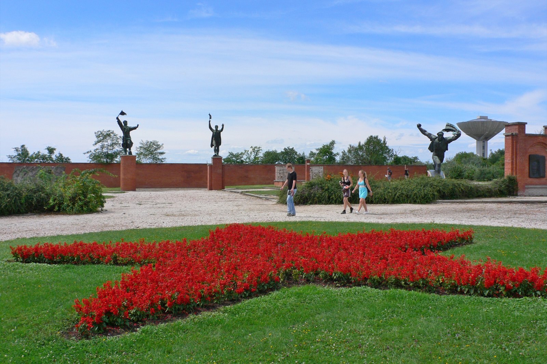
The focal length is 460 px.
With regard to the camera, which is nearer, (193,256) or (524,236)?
(193,256)

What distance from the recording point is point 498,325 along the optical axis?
446cm

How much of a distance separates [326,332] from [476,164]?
52.7 meters

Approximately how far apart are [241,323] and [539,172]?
80.5ft

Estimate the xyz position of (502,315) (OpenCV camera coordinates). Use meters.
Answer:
(2.35, 1.37, 4.68)

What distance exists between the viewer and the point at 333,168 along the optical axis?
43.4 meters

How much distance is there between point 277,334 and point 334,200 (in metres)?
15.2

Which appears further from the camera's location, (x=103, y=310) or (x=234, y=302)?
(x=234, y=302)

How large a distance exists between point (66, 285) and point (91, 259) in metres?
1.57

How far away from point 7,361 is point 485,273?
5.19 metres

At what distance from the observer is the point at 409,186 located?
1964 cm

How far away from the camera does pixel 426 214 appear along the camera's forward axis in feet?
48.0

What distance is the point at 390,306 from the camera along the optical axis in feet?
16.6

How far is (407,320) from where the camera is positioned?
15.3ft

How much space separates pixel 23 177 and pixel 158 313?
1745 cm

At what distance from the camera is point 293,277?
630cm

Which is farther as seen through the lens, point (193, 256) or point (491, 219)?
point (491, 219)

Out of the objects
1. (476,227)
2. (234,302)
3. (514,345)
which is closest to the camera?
(514,345)

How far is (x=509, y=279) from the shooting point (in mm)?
5383

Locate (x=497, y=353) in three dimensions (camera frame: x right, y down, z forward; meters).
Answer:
(1.93, 1.48, 3.92)

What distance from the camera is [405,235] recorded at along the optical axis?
861 centimetres

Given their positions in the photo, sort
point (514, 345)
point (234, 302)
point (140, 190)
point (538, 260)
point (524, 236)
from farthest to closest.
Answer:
point (140, 190)
point (524, 236)
point (538, 260)
point (234, 302)
point (514, 345)

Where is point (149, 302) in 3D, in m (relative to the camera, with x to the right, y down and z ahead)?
(-1.31, 1.27, 4.82)
